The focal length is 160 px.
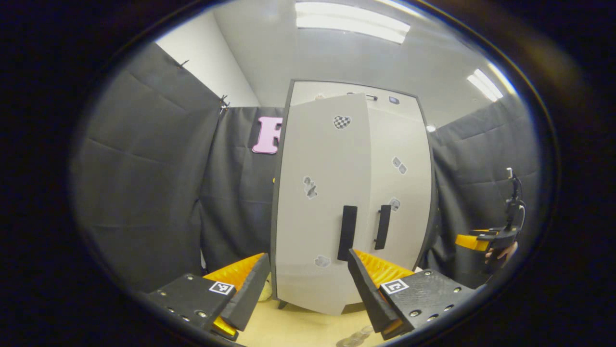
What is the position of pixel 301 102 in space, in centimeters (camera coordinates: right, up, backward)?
(-1.9, 30.3, -50.3)

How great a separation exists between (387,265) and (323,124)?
1.389 feet

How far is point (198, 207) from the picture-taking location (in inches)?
34.37

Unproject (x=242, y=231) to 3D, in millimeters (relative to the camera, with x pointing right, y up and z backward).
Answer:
(-425, -409, -892)

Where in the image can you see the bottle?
[356,336]

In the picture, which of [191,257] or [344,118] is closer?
[344,118]

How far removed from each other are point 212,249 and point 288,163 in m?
0.96

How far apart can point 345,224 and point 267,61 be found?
2.93m

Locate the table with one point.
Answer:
[299, 327]

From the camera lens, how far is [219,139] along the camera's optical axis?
1.05 m

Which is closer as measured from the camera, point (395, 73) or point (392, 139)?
point (392, 139)

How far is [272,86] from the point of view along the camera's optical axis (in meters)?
2.58

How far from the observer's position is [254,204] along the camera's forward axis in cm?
94.7

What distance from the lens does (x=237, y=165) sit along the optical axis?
1.01 metres

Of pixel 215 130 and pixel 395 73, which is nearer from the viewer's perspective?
pixel 215 130

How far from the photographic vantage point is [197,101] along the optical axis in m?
0.83

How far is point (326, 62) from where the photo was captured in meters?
1.80

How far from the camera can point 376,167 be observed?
45.2 centimetres

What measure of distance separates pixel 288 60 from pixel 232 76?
3.263ft
